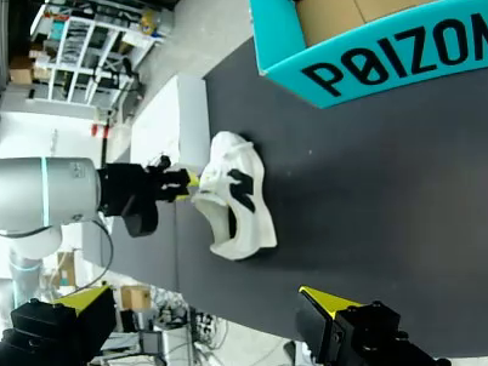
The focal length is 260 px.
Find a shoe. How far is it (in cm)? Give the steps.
Position in the image: (233, 175)
Edges: (193, 202), (262, 190)
Size in pixels = sqrt((262 - 193)^2 + (202 - 190)^2) = 70 px
True size: about 14.0 cm
Distance from the camera = focal length * true size / size in pixels = 260 * 14.0 / 70 = 52.0 cm
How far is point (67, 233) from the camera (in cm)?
406.5
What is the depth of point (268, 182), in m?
0.513
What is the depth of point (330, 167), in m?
0.396
